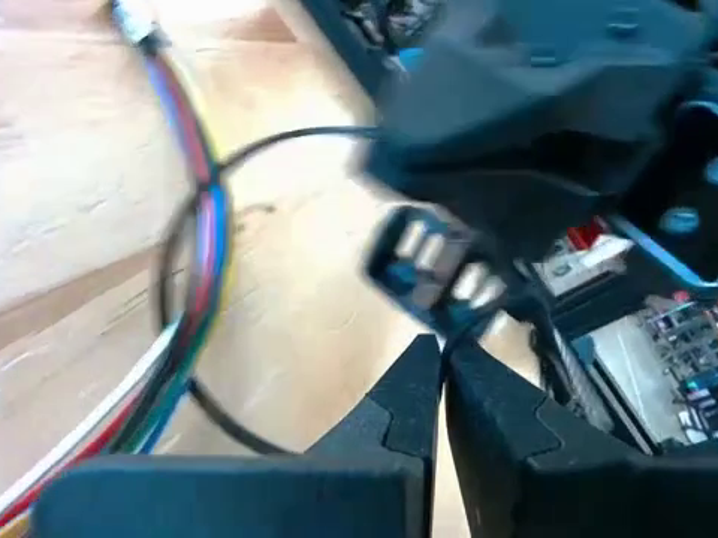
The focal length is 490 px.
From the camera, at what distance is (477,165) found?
0.105 metres

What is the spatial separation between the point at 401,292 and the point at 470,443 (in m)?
0.117

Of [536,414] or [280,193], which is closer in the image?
[536,414]

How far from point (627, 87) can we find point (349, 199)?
18.9cm

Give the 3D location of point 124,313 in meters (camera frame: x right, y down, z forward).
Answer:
(-0.067, 0.013, 0.143)

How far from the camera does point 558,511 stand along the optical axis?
4.7 centimetres

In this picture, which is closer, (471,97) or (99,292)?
(471,97)

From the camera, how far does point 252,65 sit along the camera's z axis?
28.2 centimetres

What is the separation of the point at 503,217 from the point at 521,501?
3.45 inches

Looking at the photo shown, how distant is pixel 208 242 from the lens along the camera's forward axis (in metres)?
0.181

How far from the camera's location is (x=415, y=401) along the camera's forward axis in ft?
0.236

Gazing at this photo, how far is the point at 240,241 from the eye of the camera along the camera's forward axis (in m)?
0.196

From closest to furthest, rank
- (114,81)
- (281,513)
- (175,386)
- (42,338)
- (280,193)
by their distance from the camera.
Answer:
(281,513) < (42,338) < (175,386) < (114,81) < (280,193)

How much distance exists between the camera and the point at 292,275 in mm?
211

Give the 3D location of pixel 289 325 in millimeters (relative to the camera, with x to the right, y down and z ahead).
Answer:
(-27, 22, 193)

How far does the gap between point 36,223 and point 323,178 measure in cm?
16.2

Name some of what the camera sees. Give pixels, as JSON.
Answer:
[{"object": "cables", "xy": [214, 263]}]

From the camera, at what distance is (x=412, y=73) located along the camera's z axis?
0.097 meters
